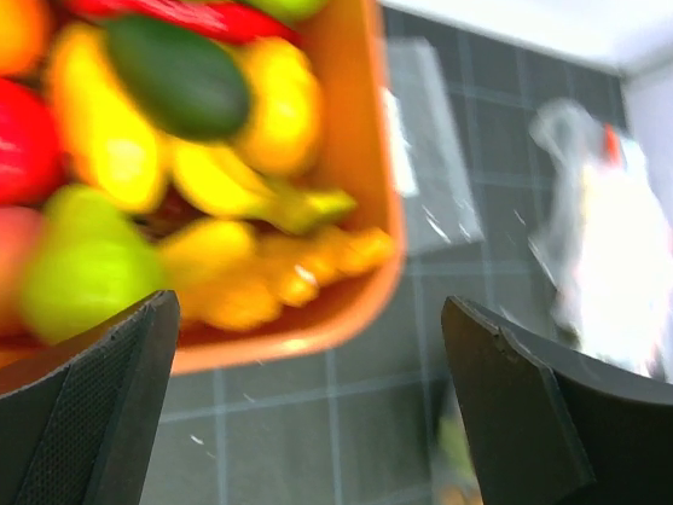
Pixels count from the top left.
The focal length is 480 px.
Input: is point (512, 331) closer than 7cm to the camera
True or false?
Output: False
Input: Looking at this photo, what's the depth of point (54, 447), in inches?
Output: Somewhere near 3.0in.
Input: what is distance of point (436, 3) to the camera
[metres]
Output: That's 0.556m.
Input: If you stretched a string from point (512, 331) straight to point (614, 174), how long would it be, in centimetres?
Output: Around 65.1cm.
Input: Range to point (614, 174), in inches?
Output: About 25.6in from the camera.
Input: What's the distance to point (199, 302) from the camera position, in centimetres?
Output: It's about 24.2cm away.
